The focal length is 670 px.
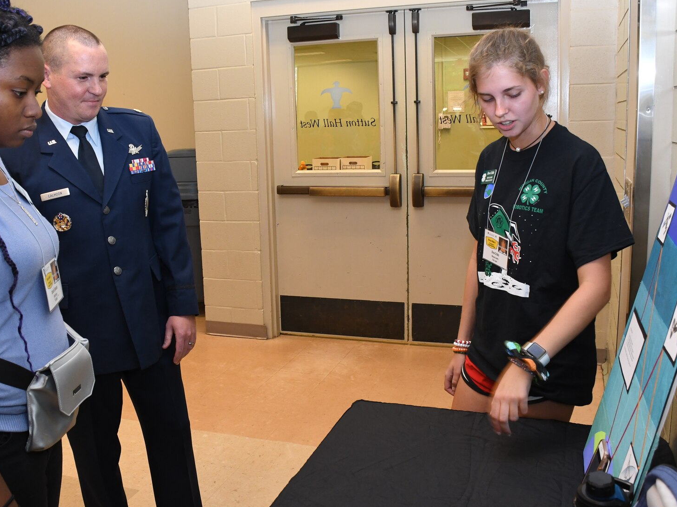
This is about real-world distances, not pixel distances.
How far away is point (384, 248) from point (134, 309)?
99.8 inches

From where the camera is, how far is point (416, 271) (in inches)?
164

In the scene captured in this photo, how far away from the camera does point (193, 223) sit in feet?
15.8

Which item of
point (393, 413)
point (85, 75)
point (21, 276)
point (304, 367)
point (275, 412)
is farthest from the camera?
point (304, 367)

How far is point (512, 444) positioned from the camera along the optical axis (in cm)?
130

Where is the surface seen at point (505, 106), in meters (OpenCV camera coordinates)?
(0.36, -0.32, 1.48)

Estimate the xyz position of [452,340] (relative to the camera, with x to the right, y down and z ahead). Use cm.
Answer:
(68, 52, 410)

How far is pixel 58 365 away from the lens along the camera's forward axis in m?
1.26

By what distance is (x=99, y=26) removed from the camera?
5005mm

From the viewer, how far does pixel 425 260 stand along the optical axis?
4135 mm

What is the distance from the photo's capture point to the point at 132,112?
1.96 metres

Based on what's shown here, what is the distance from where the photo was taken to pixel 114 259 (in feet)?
5.83

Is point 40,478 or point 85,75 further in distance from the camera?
point 85,75

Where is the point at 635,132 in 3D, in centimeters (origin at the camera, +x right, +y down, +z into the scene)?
(82, -34, 191)

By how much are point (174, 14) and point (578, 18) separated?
2.82m

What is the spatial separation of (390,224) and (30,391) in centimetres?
311

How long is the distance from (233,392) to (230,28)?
7.30 feet

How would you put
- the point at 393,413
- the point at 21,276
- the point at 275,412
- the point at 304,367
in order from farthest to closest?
1. the point at 304,367
2. the point at 275,412
3. the point at 393,413
4. the point at 21,276

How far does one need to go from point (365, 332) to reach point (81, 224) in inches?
110

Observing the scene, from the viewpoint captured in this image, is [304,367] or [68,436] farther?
[304,367]

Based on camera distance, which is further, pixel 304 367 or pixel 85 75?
pixel 304 367

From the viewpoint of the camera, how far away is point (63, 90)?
173 centimetres

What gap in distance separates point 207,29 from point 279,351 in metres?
2.07
